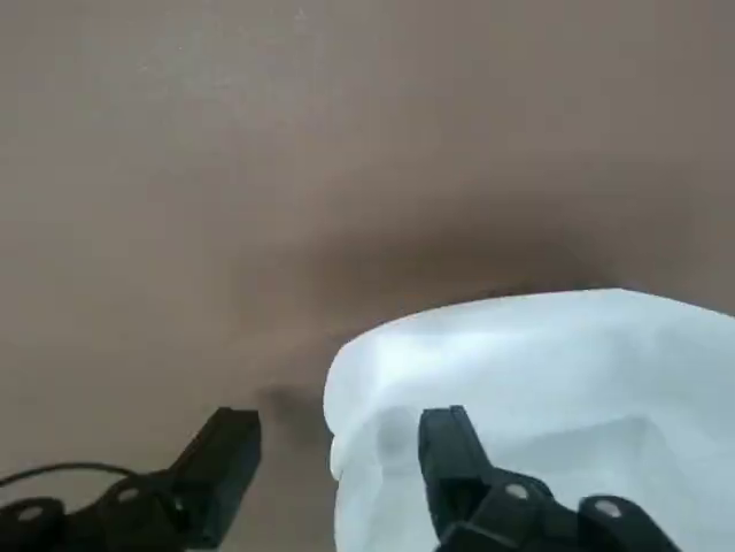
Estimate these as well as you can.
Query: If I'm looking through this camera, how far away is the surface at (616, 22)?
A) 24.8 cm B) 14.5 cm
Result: B) 14.5 cm
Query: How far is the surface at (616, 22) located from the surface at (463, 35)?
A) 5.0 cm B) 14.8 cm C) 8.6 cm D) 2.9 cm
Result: A) 5.0 cm
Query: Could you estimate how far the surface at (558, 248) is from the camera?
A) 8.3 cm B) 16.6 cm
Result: B) 16.6 cm
